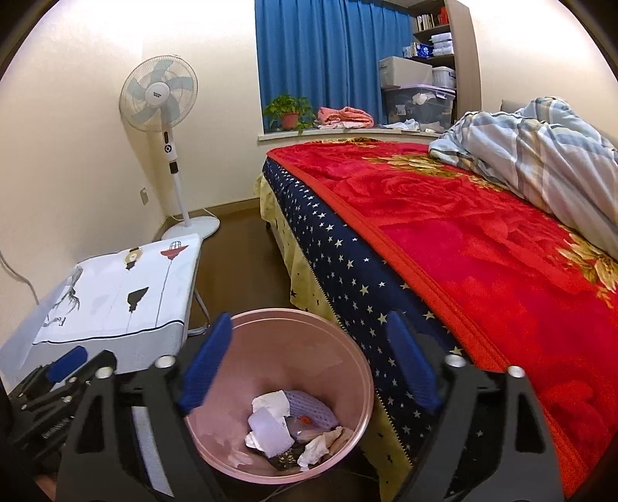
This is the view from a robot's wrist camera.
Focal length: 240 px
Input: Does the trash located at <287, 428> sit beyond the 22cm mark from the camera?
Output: Yep
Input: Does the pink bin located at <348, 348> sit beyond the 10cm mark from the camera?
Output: Yep
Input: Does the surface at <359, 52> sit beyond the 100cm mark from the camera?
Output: Yep
